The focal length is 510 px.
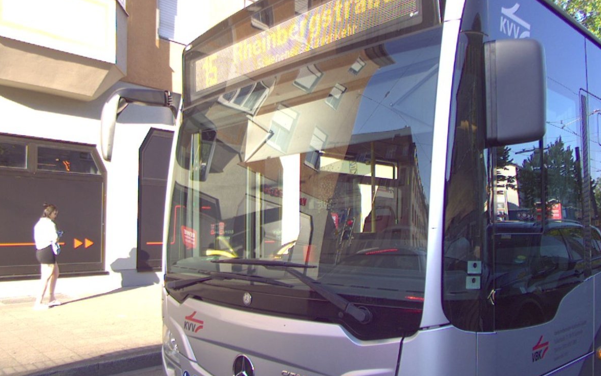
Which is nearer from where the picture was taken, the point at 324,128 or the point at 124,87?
the point at 324,128

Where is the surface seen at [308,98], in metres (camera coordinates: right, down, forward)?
(0.04, -0.54, 3.26)

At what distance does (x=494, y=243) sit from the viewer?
245 cm

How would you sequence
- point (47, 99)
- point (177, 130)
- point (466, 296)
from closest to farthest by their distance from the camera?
1. point (177, 130)
2. point (466, 296)
3. point (47, 99)

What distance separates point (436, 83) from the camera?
2.49m

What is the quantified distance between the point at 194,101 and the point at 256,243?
1402mm

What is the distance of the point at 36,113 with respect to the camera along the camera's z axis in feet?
28.9

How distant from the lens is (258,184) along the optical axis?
4.81 metres

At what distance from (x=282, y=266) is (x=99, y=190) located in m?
7.35

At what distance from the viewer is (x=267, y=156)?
3.53m

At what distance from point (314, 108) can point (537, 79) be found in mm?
1214

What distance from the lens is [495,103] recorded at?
247cm

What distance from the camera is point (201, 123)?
13.2ft

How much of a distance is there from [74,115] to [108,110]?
6.14 meters

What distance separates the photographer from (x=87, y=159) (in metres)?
10.0

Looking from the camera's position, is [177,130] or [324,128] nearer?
[324,128]

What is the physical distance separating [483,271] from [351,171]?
1.13 meters

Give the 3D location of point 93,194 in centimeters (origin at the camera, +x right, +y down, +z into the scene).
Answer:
(-403, 11, 949)

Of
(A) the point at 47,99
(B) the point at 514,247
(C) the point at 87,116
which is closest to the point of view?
(B) the point at 514,247

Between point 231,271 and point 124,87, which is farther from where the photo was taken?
point 124,87

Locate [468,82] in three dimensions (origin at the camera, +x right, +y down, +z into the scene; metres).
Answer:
(0.75, -0.46, 2.46)

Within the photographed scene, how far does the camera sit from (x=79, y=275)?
916cm

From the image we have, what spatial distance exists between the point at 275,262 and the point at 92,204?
727 centimetres
